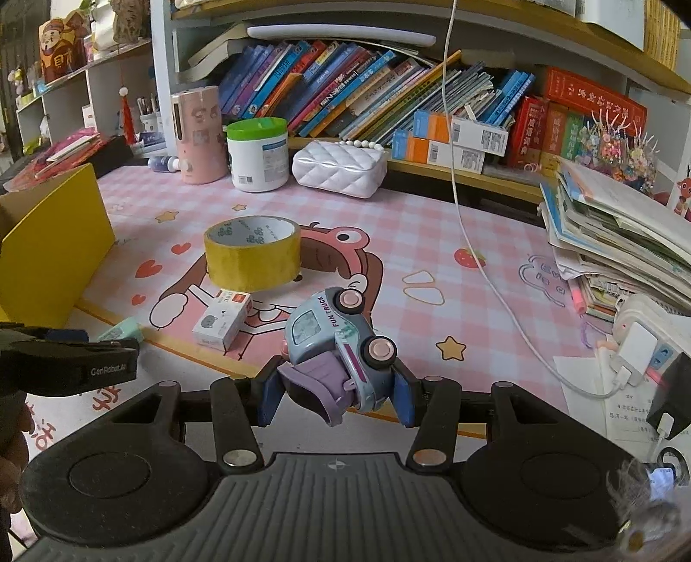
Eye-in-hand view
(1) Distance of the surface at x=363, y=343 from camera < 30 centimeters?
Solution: Yes.
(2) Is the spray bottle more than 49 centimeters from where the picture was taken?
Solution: Spray bottle not visible.
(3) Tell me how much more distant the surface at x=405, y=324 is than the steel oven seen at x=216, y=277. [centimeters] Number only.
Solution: Not in this picture.
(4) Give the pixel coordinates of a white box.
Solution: x=223, y=320
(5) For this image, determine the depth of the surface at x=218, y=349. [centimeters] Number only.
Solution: 24.7
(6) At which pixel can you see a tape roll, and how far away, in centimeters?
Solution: x=253, y=253, 26.4 centimeters
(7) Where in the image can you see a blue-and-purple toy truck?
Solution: x=337, y=346
